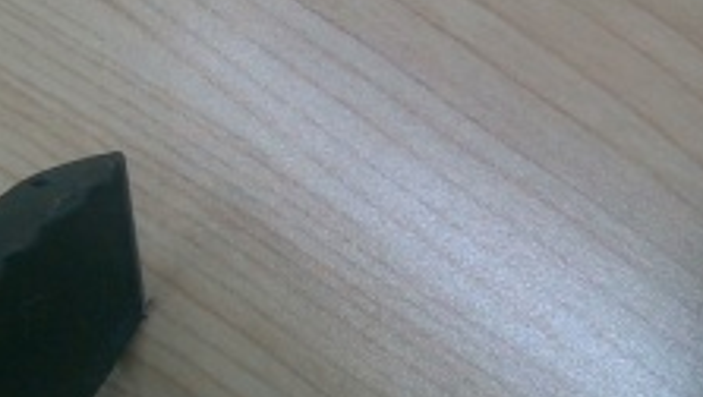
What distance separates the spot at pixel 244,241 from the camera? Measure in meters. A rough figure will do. Maybe 0.10 meters.
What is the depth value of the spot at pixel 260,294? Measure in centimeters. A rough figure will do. Its depth is about 10 centimeters.
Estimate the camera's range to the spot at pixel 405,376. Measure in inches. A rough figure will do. Approximately 4 inches.
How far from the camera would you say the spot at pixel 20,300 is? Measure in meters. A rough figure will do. Maybe 0.07 meters.
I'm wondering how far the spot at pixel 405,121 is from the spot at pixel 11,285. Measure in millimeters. Approximately 61 millimeters.
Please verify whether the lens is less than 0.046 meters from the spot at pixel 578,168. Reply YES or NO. NO.
